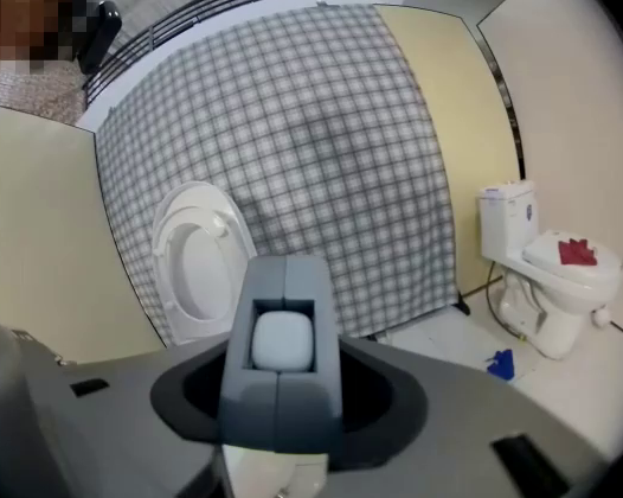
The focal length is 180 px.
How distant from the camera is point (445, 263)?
2.728ft

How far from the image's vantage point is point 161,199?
66.3cm

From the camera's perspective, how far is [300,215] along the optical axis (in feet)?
2.317

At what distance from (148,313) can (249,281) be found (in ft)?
4.652

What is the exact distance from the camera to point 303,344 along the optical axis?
0.235 feet

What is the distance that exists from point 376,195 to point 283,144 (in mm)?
425

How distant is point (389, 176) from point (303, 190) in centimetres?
36.4

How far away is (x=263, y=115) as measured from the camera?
23.36 inches

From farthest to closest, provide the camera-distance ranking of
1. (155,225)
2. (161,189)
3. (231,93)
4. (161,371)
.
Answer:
(161,189) > (231,93) > (155,225) > (161,371)

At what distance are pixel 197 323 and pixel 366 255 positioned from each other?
0.711 metres

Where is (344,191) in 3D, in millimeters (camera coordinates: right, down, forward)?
(133, -229, 699)

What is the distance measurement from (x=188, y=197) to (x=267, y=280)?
551 mm

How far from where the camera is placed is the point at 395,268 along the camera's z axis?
81.4 cm

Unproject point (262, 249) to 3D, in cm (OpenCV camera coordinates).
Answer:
(-20.5, 0.3, 72.9)

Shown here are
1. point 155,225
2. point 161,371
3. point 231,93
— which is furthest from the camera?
point 231,93

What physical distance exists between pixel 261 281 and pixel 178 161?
0.867 m

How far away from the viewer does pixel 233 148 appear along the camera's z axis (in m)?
0.615

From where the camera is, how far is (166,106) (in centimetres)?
53.7

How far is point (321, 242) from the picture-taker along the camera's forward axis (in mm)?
744

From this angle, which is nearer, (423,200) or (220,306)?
(220,306)

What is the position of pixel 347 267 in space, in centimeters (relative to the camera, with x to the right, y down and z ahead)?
(15.9, 8.0, 78.7)

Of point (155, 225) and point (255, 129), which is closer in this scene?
point (155, 225)

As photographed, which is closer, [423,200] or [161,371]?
[161,371]
